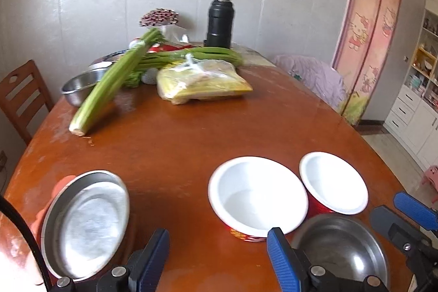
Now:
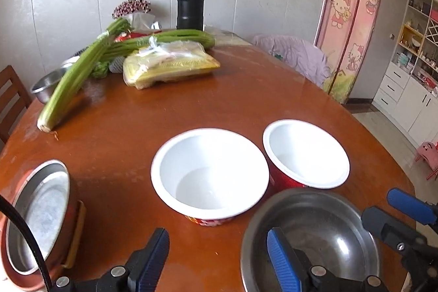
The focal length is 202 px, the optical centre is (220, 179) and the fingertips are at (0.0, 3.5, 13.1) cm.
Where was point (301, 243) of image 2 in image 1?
[324, 259]
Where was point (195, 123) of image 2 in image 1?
[232, 145]
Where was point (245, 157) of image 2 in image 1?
[286, 185]
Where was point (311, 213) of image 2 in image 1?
[334, 233]
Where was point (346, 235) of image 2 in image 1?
[362, 253]
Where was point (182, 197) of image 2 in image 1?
[233, 215]
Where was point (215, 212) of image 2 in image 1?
[260, 231]
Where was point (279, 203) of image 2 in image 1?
[311, 226]
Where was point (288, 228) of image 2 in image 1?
[315, 247]
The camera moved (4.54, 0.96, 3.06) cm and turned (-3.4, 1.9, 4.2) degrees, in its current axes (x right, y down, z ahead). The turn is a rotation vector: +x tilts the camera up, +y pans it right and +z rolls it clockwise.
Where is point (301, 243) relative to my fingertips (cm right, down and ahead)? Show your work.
Match in image 1: (324, 259)
Lens distortion: too large to triangulate
Estimated depth ~ 18.9 cm
Right of the camera ~ 8.4 cm
Down from the camera ~ 6.6 cm
From the fingertips = (right, down, depth) - fingertips = (8.4, 6.6, 18.9) - (0.0, 3.5, 13.1) = (8.4, 3.1, 5.8) cm
Between the fingers? no
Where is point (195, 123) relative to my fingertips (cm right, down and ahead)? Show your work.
Match in image 1: (232, 145)
Lens distortion: too large to triangulate
Estimated depth ~ 31.0 cm
Right of the camera ~ -4.0 cm
Down from the camera ~ -9.0 cm
From the fingertips = (right, down, depth) - fingertips = (-4.0, -9.0, 31.0) - (0.0, 3.5, 13.1) = (-4.0, -12.5, 17.9) cm
Between the fingers? no
